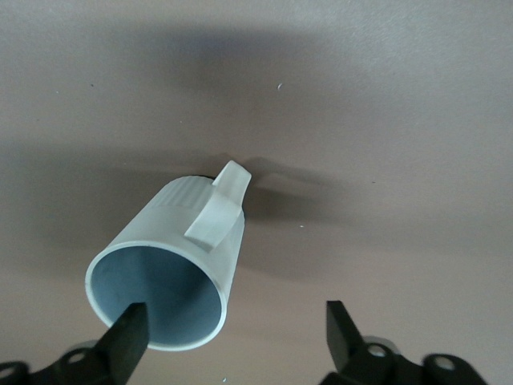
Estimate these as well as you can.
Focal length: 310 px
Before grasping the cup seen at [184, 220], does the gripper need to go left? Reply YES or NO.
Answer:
YES
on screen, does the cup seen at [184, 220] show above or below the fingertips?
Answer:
above
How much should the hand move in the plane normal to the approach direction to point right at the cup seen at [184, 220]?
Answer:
left: 1.3 inches, then up: 1.6 inches
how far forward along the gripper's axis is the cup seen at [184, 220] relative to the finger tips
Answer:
1.1 inches
